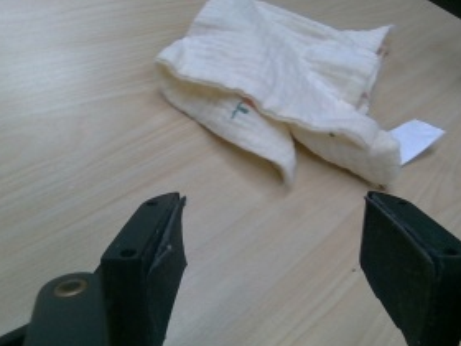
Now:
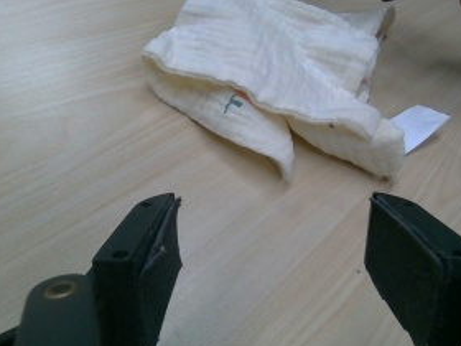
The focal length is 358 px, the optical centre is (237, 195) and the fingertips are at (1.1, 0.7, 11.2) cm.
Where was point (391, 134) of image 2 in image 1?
[387, 145]
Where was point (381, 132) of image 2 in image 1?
[378, 143]
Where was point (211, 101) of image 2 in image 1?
[219, 107]
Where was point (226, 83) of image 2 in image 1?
[234, 91]
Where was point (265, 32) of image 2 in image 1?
[272, 45]
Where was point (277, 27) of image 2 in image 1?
[283, 40]
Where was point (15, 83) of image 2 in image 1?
[35, 83]
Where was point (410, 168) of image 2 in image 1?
[405, 179]
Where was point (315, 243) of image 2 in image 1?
[313, 243]
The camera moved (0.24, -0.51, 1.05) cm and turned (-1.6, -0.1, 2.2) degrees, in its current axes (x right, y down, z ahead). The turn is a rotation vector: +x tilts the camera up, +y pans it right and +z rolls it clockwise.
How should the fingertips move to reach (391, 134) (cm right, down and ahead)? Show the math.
Same point in image 1: (387, 145)
Lens distortion: small
Without the rotation = (387, 145) rotated by (1.6, 0.1, -2.2) degrees = (386, 129)
Shift in x = 386 - 391 = -5 px, too small to triangulate
Depth by eye ≈ 20.1 cm
Right of the camera = (x - centre x) * depth / focal length = (391 - 237) * 20.1 / 358 = 8.6 cm
Down from the camera = (y - centre y) * depth / focal length = (134 - 195) * 20.1 / 358 = -3.4 cm
From the fingertips = (right, down, depth) - fingertips = (8.6, -3.4, 20.1) - (1.1, 0.7, 11.2) = (7.5, -4.1, 8.9) cm
Is that point where the fingertips would close? no
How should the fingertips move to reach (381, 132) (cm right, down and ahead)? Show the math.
Same point in image 1: (378, 143)
Lens distortion: small
Without the rotation = (378, 143) rotated by (1.6, 0.1, -2.2) degrees = (377, 127)
Shift in y = 127 - 132 = -5 px, too small to triangulate
Depth by eye ≈ 20.2 cm
Right of the camera = (x - centre x) * depth / focal length = (381 - 237) * 20.2 / 358 = 8.1 cm
Down from the camera = (y - centre y) * depth / focal length = (132 - 195) * 20.2 / 358 = -3.6 cm
From the fingertips = (right, down, depth) - fingertips = (8.1, -3.6, 20.2) - (1.1, 0.7, 11.2) = (7.0, -4.3, 9.0) cm
Is that point where the fingertips would close? no
